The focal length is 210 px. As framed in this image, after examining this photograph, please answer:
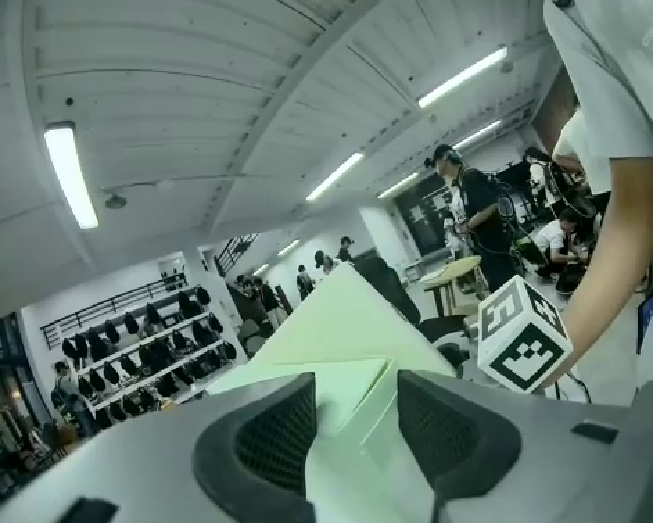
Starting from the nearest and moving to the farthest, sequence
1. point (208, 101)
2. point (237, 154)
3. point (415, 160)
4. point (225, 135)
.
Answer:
1. point (208, 101)
2. point (225, 135)
3. point (237, 154)
4. point (415, 160)

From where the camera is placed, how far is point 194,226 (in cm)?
337.3

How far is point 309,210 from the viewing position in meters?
4.84

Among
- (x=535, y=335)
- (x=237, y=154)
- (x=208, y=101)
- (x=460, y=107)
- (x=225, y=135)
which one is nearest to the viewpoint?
(x=535, y=335)

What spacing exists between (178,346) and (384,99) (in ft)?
13.28

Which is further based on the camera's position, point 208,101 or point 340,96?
point 340,96

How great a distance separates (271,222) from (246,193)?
120.4 centimetres

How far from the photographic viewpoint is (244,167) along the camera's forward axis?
2.31 m

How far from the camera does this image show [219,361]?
97.75 inches

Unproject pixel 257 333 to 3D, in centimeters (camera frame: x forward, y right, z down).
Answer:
(359.8, -126.3, 128.3)

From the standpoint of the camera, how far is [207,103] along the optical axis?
1.45 m

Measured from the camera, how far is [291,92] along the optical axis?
5.131ft

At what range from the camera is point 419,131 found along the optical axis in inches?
131.66

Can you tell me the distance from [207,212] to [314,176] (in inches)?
76.06

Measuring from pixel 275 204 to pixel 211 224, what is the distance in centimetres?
132.4

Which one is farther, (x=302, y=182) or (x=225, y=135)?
(x=302, y=182)

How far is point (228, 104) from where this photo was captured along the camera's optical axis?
5.164ft

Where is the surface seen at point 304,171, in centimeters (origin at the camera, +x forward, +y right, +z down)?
(339.2, -38.7, -150.9)

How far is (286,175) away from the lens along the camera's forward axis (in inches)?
128.79

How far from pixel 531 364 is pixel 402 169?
5.36 meters

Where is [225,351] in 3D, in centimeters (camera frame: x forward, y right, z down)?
(255.8, -137.2, 118.4)

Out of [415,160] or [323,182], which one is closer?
[323,182]

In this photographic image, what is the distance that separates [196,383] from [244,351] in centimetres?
105.8
